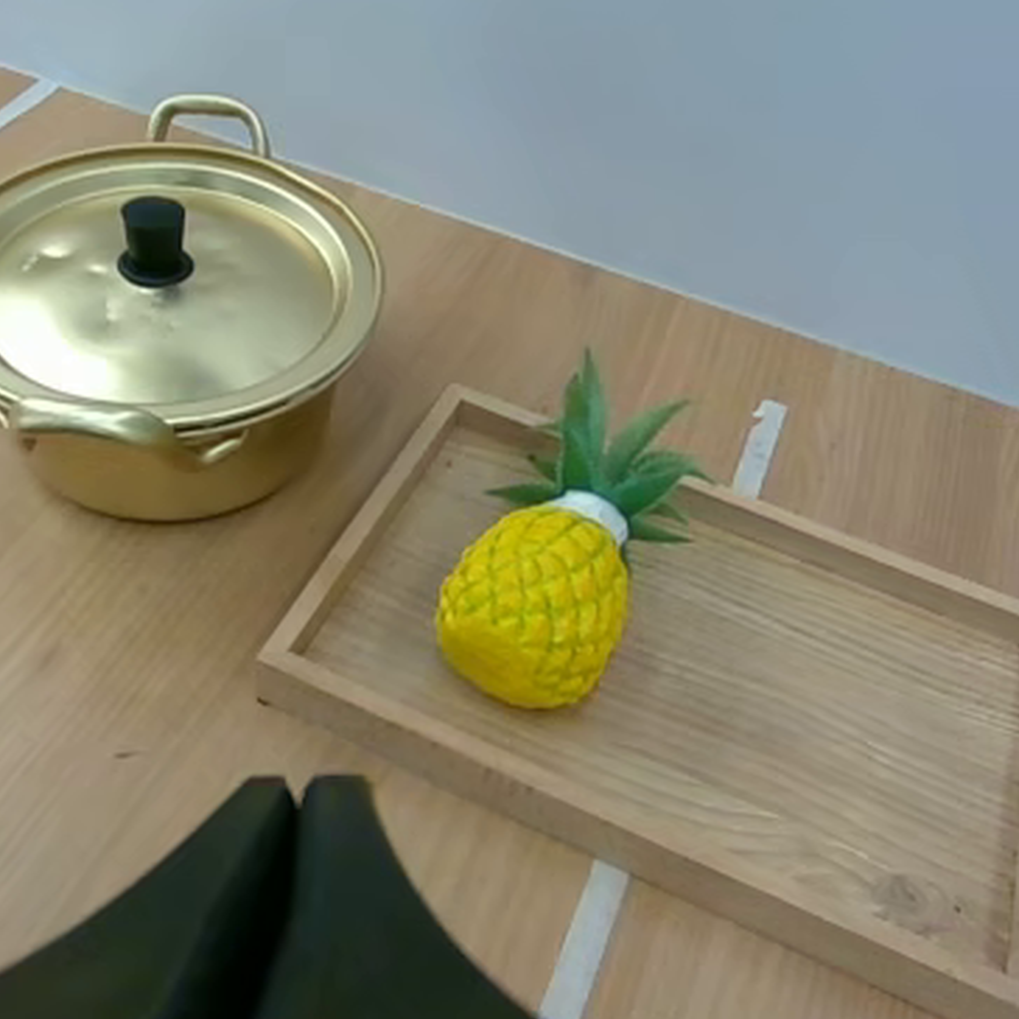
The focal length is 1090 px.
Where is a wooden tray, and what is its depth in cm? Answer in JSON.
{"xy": [821, 743], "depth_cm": 38.2}
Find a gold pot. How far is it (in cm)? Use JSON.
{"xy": [155, 306], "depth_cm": 39.6}
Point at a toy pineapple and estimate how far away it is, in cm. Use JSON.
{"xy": [536, 594], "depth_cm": 34.1}
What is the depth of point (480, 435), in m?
0.46
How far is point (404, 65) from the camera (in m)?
0.54
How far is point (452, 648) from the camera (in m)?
0.36
